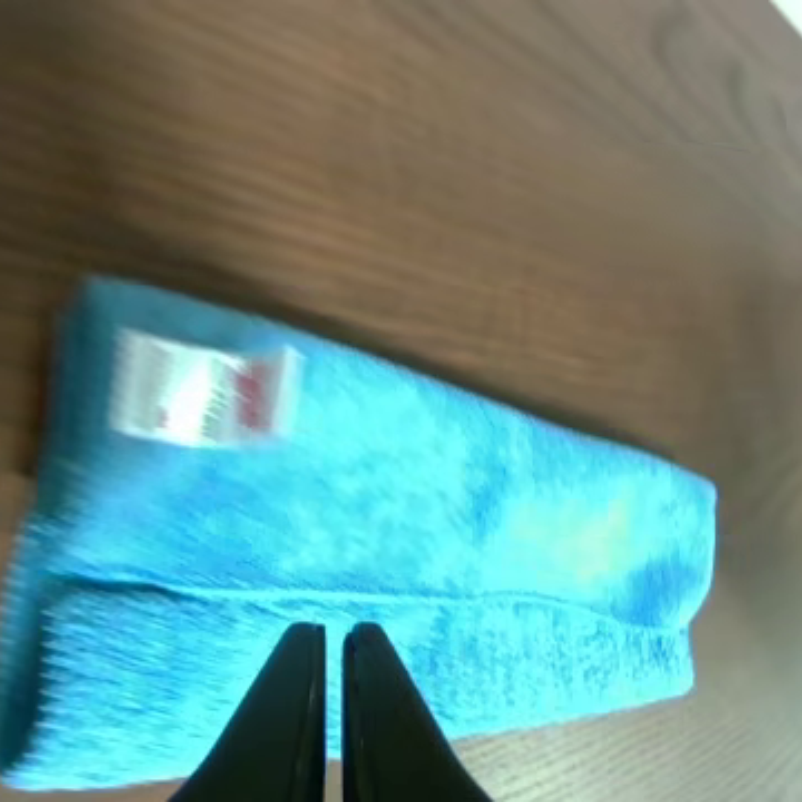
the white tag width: 0.9 in.
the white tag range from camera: 6.3 in.
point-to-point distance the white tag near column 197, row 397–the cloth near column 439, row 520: 3.8 in.
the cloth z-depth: 8.7 in.
